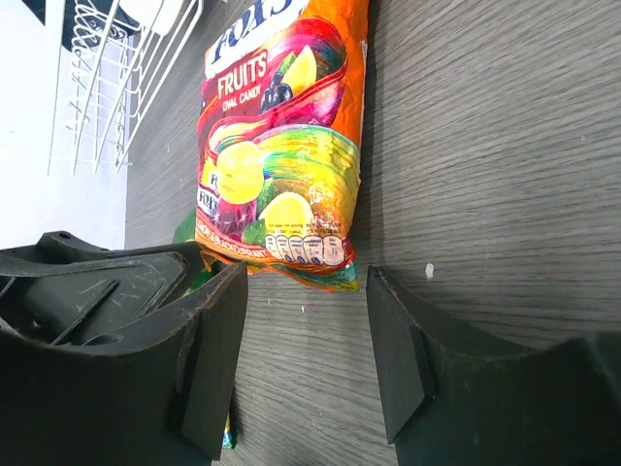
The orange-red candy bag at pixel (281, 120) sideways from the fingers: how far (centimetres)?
Left by 0.9 cm
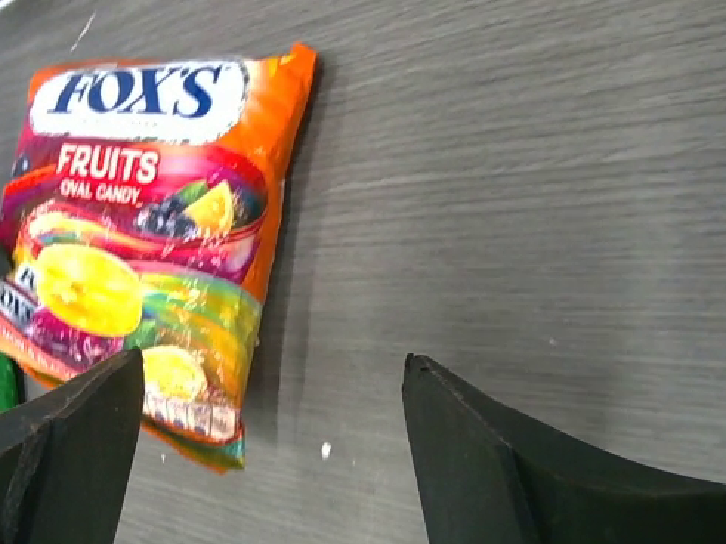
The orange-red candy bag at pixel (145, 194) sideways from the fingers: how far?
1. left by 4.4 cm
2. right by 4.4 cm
1
